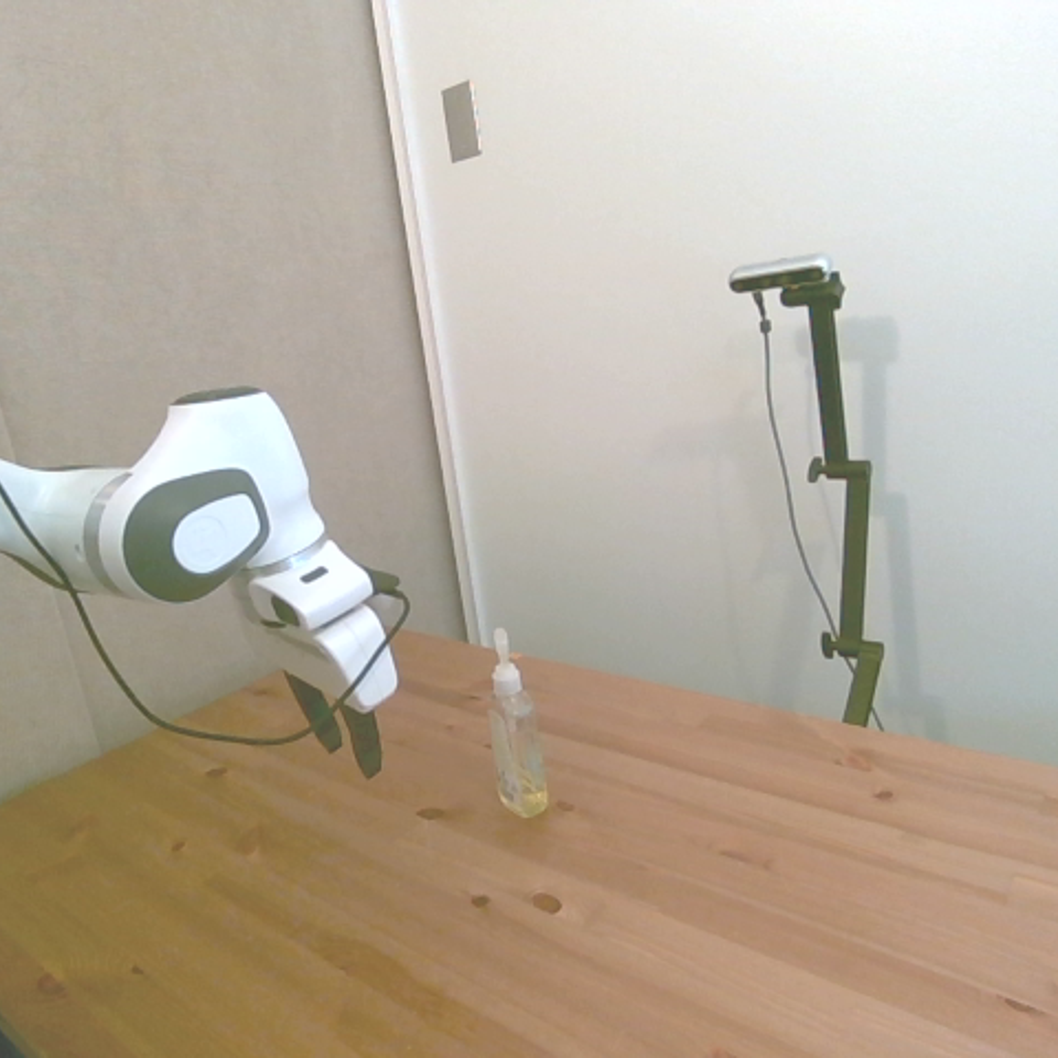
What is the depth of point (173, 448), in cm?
61.0
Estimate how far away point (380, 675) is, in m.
0.68
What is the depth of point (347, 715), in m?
0.73
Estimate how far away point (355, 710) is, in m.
0.72
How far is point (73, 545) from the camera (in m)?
0.61
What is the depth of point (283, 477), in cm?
65.9
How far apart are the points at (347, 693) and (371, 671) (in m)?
0.03
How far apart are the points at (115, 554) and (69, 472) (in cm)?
11.7
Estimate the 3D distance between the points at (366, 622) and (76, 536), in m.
0.21
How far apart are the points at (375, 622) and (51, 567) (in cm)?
23.6
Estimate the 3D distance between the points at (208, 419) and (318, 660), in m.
0.21
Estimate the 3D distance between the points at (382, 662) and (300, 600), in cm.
7.9
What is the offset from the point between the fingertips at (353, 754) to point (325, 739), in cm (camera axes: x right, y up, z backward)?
-2.9, 1.0, -1.7
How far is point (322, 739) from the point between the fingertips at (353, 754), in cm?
3.6
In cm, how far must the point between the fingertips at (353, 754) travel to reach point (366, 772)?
4.3
